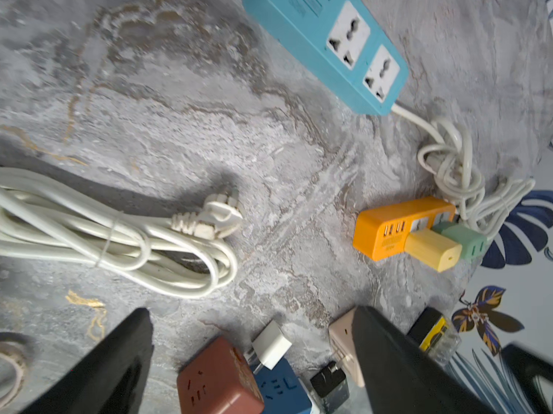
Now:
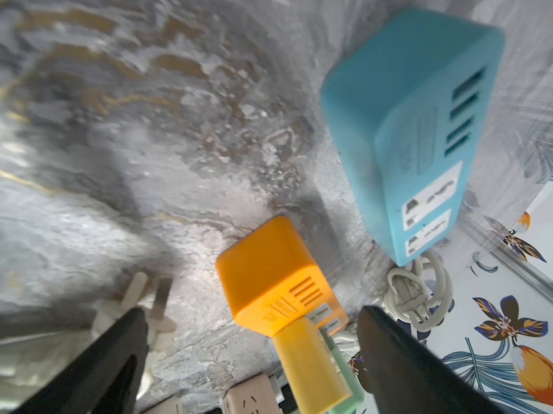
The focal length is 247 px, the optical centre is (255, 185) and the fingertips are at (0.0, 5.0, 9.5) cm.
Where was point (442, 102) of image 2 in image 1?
out of view
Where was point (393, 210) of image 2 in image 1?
[320, 47]
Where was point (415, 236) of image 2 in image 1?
[369, 77]
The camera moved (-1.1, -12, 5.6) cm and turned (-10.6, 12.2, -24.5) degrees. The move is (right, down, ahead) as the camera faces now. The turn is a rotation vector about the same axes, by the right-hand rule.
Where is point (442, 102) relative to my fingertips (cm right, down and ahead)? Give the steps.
In image 1: out of view, so can't triangulate
Depth ≈ 8.2 cm
Right of the camera = (x - centre x) × depth / focal length = (442 - 255) × 8.2 / 247 = 6.2 cm
Down from the camera = (y - centre y) × depth / focal length = (102 - 185) × 8.2 / 247 = -2.8 cm
Offset = (right, down, depth) - fingertips = (6.2, -2.8, 8.2) - (0.0, 5.0, 9.5) = (6.2, -7.8, -1.3) cm
Would closing now pinch that exact spot? no
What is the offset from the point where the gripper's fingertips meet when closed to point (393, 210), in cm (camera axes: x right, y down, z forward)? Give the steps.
In image 1: (320, 47)
Lens distortion: small
With the camera's turn undone = (320, 47) rotated by (10.6, -12.2, 24.5) degrees = (335, 24)
Disparity in y = 24 - 210 = -186 px
Pixels from centre = 24 - 185 = -161 px
Depth = (focal length × move down - pixels from centre × move ahead) / disparity = (247 × (-12) - (-161) × 5.6) / (-186) = (-2964 - (-901.6)) / (-186) = -2062.4 / (-186) = 11.1 cm
Right of the camera = (x - centre x) × depth / focal length = (393 - 255) × 11.1 / 247 = 6.2 cm
Down from the camera = (y - centre y) × depth / focal length = (210 - 185) × 11.1 / 247 = 1.1 cm
Offset = (right, down, depth) - fingertips = (6.2, 1.1, 11.1) - (0.0, 5.0, 9.5) = (6.2, -3.9, 1.6) cm
Would closing now pinch that exact spot? no
